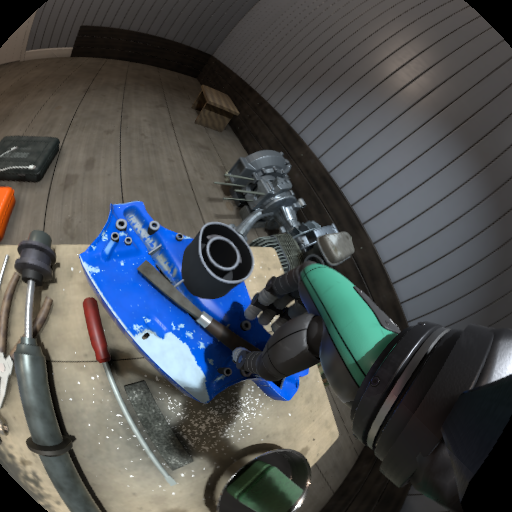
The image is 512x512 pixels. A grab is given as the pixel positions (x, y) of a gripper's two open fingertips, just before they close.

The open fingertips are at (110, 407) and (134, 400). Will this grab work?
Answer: No

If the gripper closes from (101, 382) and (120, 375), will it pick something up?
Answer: Yes

